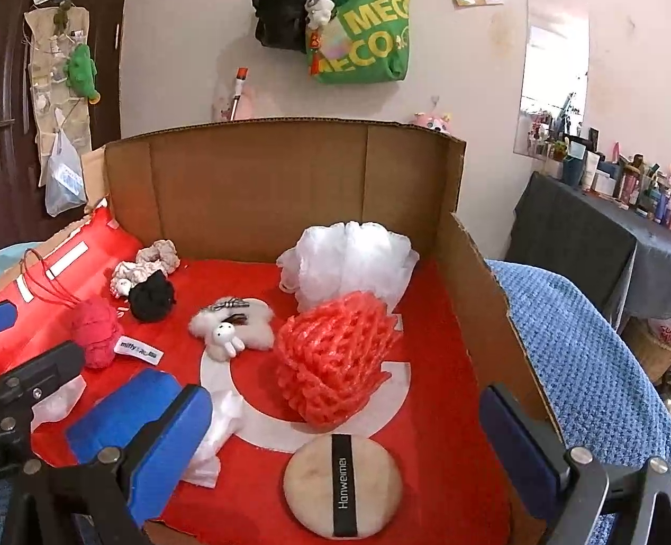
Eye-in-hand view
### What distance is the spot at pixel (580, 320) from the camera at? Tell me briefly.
About 251 millimeters.

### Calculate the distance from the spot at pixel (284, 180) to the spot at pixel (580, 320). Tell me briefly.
I get 312 millimeters.

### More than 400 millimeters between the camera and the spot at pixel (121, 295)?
No.

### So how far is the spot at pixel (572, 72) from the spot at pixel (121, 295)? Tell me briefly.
That's roughly 1489 millimeters.

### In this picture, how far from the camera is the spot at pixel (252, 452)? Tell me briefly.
Around 141 millimeters.

